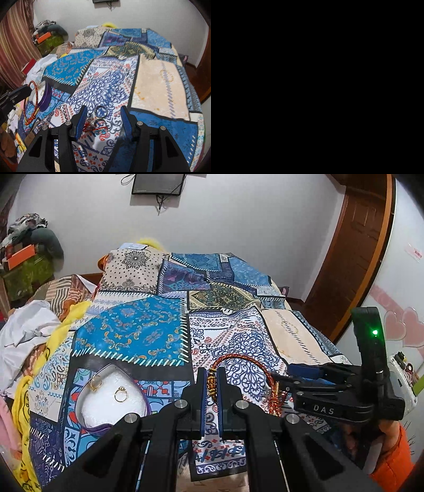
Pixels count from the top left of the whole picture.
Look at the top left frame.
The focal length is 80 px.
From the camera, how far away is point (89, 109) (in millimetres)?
142

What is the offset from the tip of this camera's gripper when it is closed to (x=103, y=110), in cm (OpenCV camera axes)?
(-0.1, 0.3, 0.7)

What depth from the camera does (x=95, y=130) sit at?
0.381 ft

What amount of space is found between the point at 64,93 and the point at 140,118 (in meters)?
0.209

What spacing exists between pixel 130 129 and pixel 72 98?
127mm

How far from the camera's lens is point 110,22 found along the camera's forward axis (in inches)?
40.07

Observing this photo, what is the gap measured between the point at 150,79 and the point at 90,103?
0.524ft

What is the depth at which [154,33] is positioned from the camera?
0.454 metres

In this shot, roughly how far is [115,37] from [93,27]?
226 mm

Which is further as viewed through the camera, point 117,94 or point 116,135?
point 117,94

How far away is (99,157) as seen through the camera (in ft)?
0.266

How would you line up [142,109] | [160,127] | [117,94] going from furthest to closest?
[117,94] → [142,109] → [160,127]

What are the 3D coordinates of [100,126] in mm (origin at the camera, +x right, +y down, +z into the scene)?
(-4, 62, 120)

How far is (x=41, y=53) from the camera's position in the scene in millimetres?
1260

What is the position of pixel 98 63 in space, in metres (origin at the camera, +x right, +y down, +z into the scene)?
(-0.014, -0.082, 0.273)

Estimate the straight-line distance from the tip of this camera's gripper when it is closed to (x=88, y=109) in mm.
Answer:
31

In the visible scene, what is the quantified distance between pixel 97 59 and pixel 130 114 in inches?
9.38

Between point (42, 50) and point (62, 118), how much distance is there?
1.780m

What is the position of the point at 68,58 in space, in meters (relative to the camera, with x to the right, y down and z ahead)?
(-0.155, -0.132, 0.330)

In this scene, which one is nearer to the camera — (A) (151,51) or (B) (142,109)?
(B) (142,109)

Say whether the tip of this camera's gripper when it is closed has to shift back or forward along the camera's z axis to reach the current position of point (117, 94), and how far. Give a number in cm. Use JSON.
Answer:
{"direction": "forward", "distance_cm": 2.7}

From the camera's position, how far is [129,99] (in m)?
0.147

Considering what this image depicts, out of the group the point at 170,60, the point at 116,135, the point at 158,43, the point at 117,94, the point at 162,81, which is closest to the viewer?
the point at 116,135

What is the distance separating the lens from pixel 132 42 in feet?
1.230

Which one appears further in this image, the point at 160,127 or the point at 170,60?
the point at 170,60

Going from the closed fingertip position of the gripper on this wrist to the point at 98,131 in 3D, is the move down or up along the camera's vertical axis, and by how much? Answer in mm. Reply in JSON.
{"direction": "down", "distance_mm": 32}

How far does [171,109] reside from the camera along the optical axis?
0.125 metres
